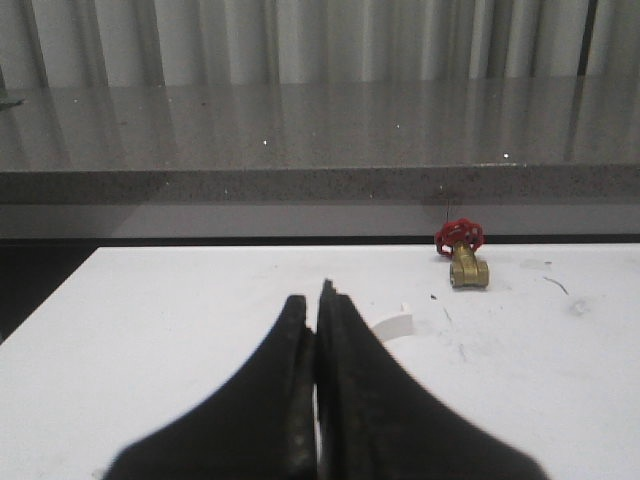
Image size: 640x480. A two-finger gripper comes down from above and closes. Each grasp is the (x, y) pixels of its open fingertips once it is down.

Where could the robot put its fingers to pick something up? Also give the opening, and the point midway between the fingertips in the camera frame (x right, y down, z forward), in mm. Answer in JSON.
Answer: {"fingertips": [[390, 308], [400, 348]], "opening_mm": 56, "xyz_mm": [64, 94, 424]}

